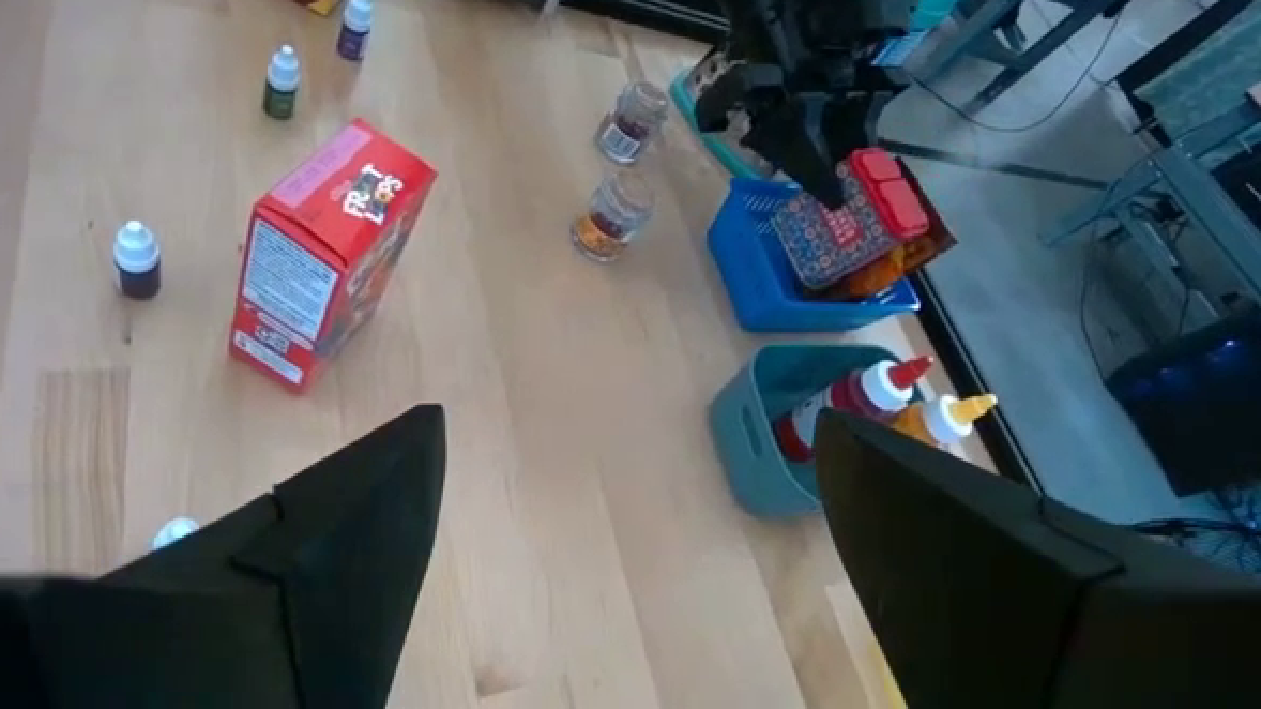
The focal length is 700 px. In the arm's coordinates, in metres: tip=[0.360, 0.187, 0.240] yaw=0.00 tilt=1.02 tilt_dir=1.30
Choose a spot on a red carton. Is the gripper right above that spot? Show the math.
Red carton: at (330, 223)
Spot straight below the gripper: (364, 665)
Offset right in the picture ≈ -0.056 m
Offset up in the picture ≈ 0.134 m
Picture right, in the arm's axes = (cos(yaw), sin(yaw)) = (cos(0.00), sin(0.00)) = (1.000, 0.000)
Picture up, in the arm's axes = (-sin(yaw), cos(yaw)) = (0.000, 1.000)
Move = offset right × picture right + offset up × picture up = -0.056 × (1.000, 0.000) + 0.134 × (0.000, 1.000) = (-0.056, 0.134) m
Goal = tip + move = (0.360, 0.187) + (-0.056, 0.134) = (0.304, 0.321) m
Distance to move = √((-0.056)² + 0.134²) = 0.145 m
Lined up (within 0.02 m)? 0.145 ≥ 0.02, so no
